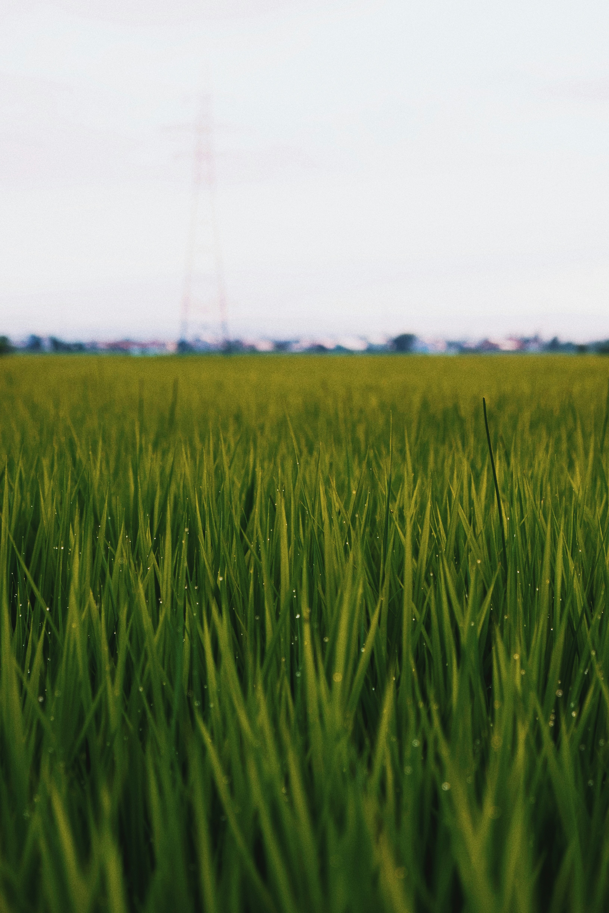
Would you mind estimating how wide the tall dark grass stalk at (497, 484) is?
Close to 0.5 centimetres.

I'd like the distance from the camera to the tall dark grass stalk at (497, 484).
Roughly 115.9 centimetres from the viewpoint.

